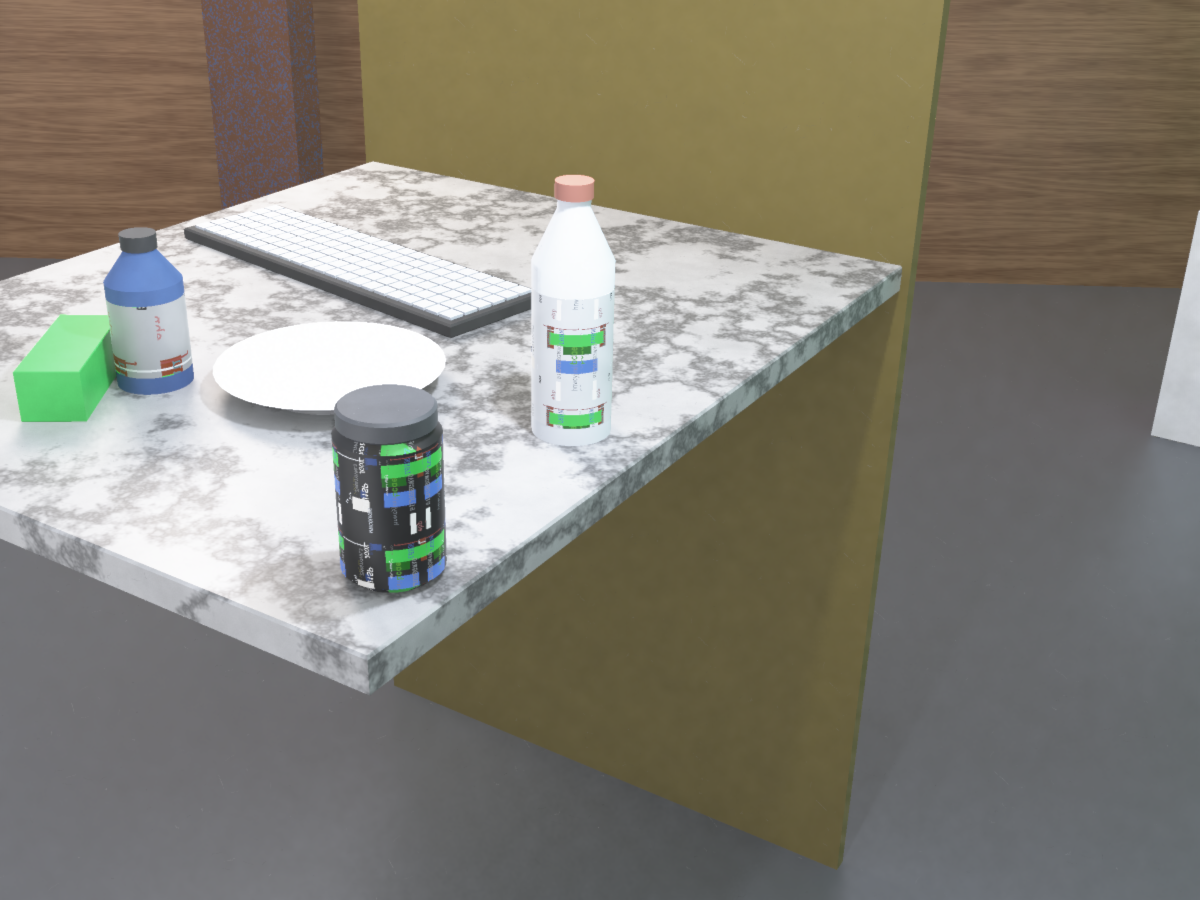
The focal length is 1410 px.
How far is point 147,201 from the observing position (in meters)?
4.077

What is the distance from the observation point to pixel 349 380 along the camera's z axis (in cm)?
123.3

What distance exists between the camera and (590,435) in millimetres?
1135

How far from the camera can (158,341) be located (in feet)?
3.902

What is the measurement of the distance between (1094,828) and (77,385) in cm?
154.9

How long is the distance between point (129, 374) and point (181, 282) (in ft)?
0.296

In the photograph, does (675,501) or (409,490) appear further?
(675,501)

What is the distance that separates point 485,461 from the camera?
1.107 m

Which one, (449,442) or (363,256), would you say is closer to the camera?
(449,442)

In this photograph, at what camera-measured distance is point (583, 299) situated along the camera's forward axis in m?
1.080

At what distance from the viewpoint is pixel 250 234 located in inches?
61.24

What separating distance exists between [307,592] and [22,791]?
4.421ft

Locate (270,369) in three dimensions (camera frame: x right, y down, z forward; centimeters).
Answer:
(-29.1, -7.1, 124.6)

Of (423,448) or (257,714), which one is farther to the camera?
(257,714)

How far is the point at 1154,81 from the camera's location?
3.869 m

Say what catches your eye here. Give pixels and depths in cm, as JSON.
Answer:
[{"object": "bottle", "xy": [147, 317], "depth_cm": 117.7}, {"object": "keyboard", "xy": [366, 269], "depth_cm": 145.9}]

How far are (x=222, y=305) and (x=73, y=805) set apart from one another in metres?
0.972

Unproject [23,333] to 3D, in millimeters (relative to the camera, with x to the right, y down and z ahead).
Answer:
(-541, -109, 1327)
